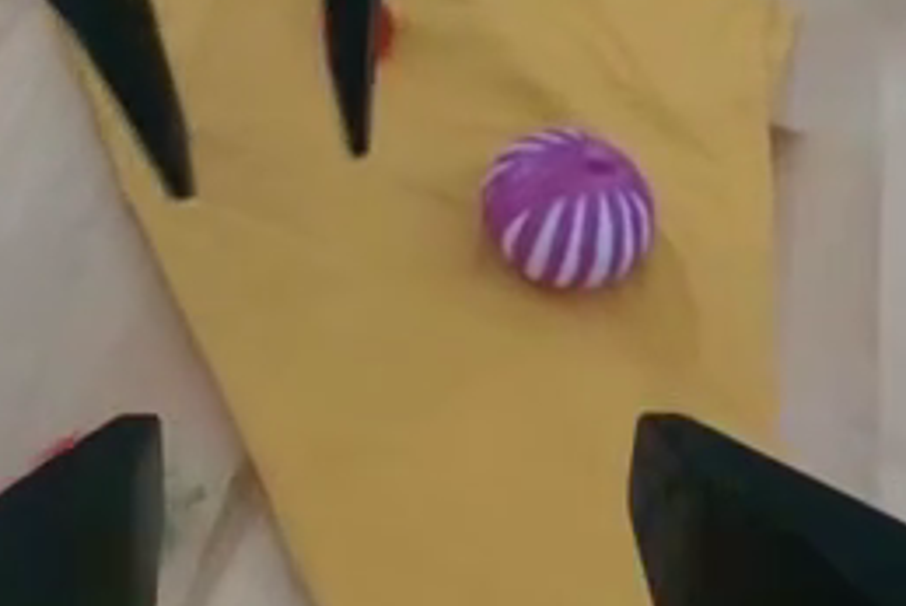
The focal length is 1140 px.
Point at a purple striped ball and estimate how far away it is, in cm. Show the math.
Position in the image: (564, 183)
Edge pixels: (484, 210), (652, 210)
Size in pixels = 652 - 484 = 168 px
Physical size: about 5.2 cm
Distance from the camera = focal length * physical size / size in pixels = 1140 * 5.2 / 168 = 35.3 cm
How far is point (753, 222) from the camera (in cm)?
40.0
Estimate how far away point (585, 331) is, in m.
0.365
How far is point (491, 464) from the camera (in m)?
0.333
